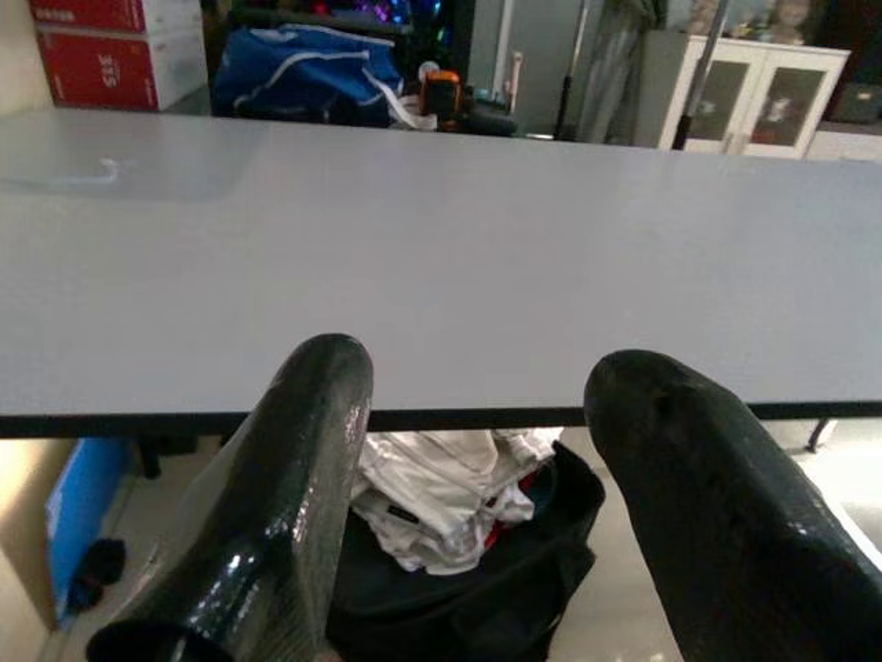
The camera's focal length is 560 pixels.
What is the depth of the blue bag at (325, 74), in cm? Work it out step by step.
True span ~ 30.4 cm
Edge pixels: (221, 67), (401, 80)
Apparent span = sqrt((401 - 221)**2 + (80 - 67)**2) = 180 px
Distance from the camera = focal length * true span / apparent span = 560 * 30.4 / 180 = 94.6 cm
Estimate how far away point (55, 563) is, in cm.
83.3
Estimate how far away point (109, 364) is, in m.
0.298
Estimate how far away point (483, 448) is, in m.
0.834
